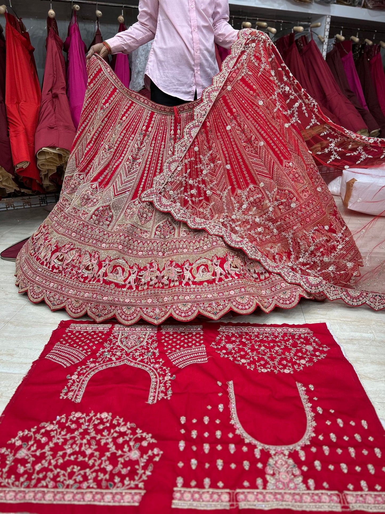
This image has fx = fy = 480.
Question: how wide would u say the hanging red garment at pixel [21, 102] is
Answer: 24 centimetres

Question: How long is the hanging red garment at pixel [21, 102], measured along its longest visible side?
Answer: 125 centimetres

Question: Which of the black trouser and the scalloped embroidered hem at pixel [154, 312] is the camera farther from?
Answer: The black trouser

